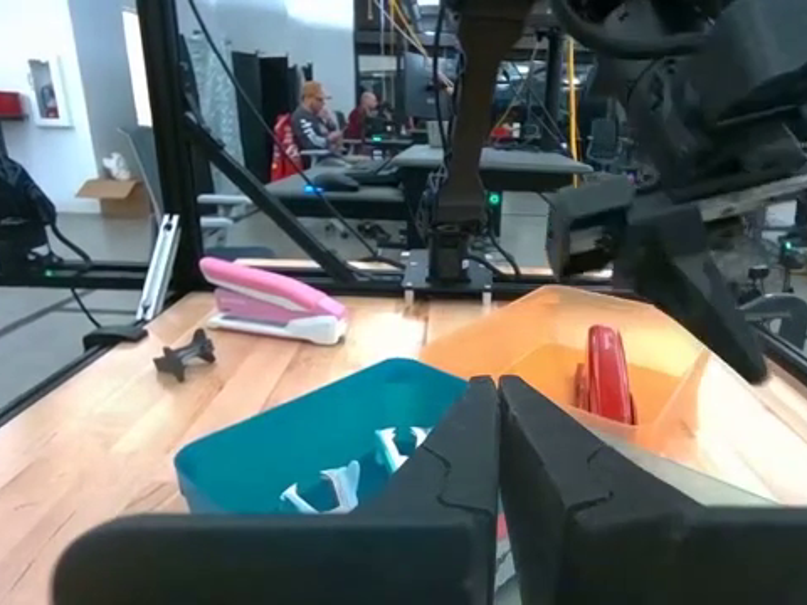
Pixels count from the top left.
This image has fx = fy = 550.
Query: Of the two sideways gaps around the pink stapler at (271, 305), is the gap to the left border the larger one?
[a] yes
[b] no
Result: b
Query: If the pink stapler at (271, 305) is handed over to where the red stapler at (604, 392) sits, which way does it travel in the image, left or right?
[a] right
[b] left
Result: a
